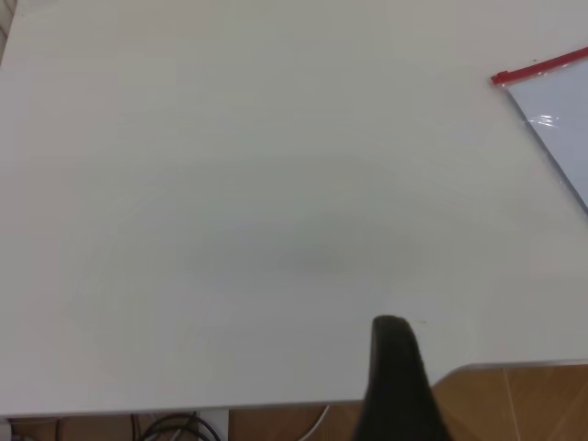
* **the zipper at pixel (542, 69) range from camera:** 58.2 cm.
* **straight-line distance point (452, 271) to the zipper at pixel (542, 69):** 25.2 cm.
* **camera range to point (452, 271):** 48.3 cm.
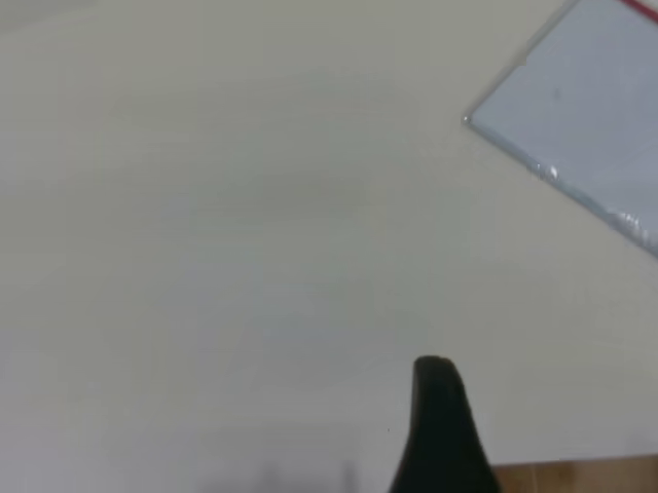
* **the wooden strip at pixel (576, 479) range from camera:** 47.9 cm.
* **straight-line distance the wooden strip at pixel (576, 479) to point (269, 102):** 40.8 cm.
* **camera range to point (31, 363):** 48.6 cm.
